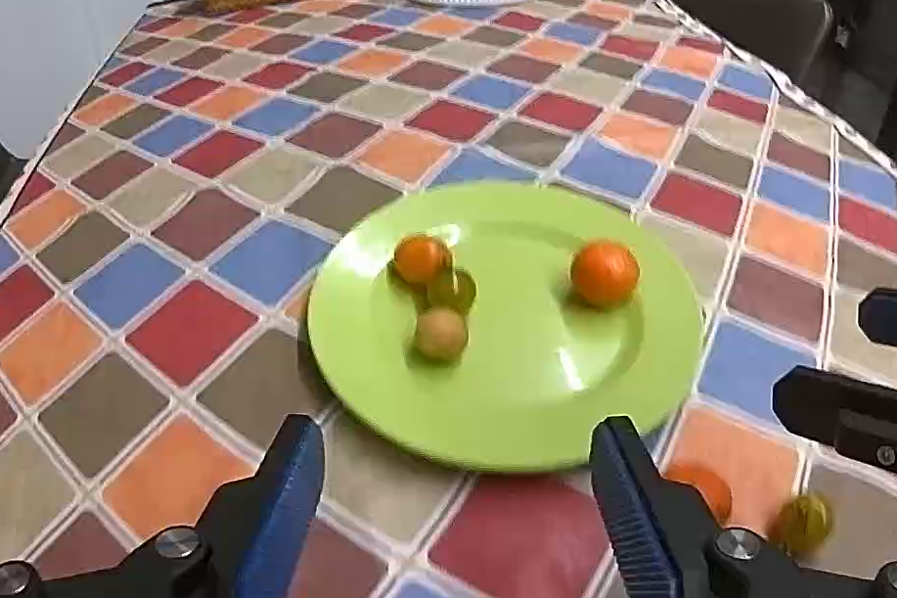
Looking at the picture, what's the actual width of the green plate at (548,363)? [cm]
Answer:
21.2 cm
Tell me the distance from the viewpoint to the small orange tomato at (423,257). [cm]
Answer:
34.1 cm
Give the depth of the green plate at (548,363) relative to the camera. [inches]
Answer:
12.4 in
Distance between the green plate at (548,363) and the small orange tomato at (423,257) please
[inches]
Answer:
3.6 in
